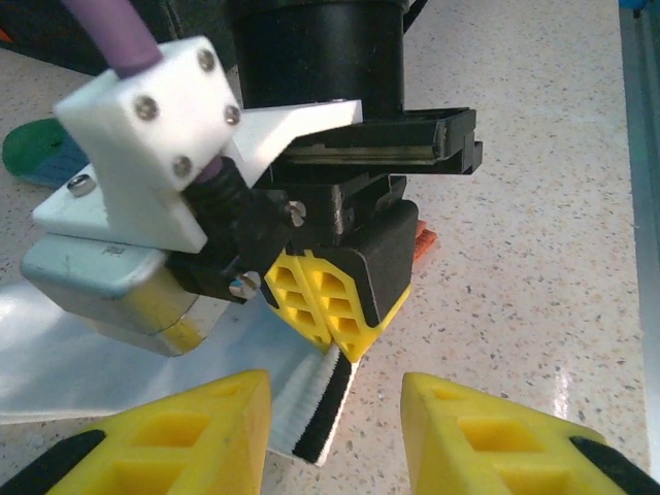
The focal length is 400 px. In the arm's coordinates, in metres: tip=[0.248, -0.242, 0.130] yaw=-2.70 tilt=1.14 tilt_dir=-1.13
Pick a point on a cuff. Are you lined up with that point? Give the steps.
Cuff: pixel (325, 402)
Spot straight below the gripper: (339, 479)
Gap right in the image ~ -0.005 m
Gap up in the image ~ 0.020 m
Image right, in the arm's axes = (cos(yaw), sin(yaw)) = (cos(-2.70), sin(-2.70)) = (-0.904, -0.427)
Image up, in the arm's axes = (-sin(yaw), cos(yaw)) = (0.427, -0.904)
Move = gap right * image right + gap up * image up = -0.005 * (-0.904, -0.427) + 0.020 * (0.427, -0.904) = (0.013, -0.016) m
Goal = tip + move = (0.248, -0.242) + (0.013, -0.016) = (0.261, -0.258) m
Length of the move = sqrt(0.013**2 + (-0.016)**2) = 0.021 m
Lined up (within 0.02 m)? 0.021 >= 0.02, so no
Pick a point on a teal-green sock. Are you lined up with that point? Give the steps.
Teal-green sock: pixel (42, 154)
Spot straight below the gripper: (339, 479)
Gap right in the image ~ -0.231 m
Gap up in the image ~ 0.216 m
Image right, in the arm's axes = (cos(yaw), sin(yaw)) = (cos(-2.70), sin(-2.70)) = (-0.904, -0.427)
Image up, in the arm's axes = (-sin(yaw), cos(yaw)) = (0.427, -0.904)
Move = gap right * image right + gap up * image up = -0.231 * (-0.904, -0.427) + 0.216 * (0.427, -0.904) = (0.301, -0.097) m
Goal = tip + move = (0.248, -0.242) + (0.301, -0.097) = (0.549, -0.339) m
Length of the move = sqrt(0.301**2 + (-0.097)**2) = 0.316 m
Lined up (within 0.02 m)? 0.316 >= 0.02, so no
